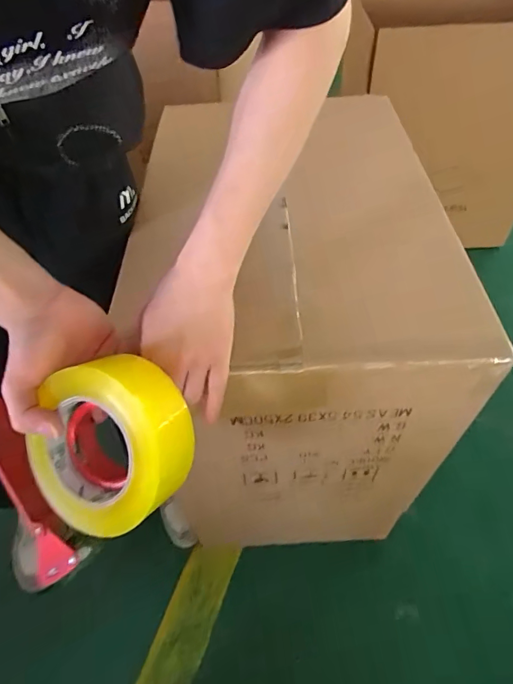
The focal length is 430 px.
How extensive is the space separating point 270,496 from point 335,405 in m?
0.30

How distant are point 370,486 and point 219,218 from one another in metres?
0.51

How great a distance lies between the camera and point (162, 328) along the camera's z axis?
37.7cm

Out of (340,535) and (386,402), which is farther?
(340,535)

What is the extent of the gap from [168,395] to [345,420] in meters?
0.24

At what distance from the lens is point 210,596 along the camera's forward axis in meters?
0.95

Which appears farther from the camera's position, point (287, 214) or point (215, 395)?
point (287, 214)

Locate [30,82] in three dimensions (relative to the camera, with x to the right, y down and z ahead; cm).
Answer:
(-16.0, -18.5, 28.5)

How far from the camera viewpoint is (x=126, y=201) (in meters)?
0.52

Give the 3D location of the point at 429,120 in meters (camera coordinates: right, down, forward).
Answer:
(0.580, -0.742, 1.330)

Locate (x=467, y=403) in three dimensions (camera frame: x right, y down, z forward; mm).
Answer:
(226, 63, 465)

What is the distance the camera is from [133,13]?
0.881ft

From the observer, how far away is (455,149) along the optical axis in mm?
1309

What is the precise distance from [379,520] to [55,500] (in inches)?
26.93

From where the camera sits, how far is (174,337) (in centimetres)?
38.0

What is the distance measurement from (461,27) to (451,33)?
30 mm

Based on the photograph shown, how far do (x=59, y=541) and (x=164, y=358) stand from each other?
0.514ft

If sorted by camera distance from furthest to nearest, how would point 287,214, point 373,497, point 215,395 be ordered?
point 373,497 → point 287,214 → point 215,395

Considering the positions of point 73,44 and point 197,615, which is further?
point 197,615

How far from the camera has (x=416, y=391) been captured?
445mm

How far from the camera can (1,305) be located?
1.140ft

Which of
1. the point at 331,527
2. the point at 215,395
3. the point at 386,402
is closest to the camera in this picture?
the point at 215,395

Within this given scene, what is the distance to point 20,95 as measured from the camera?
0.30 m
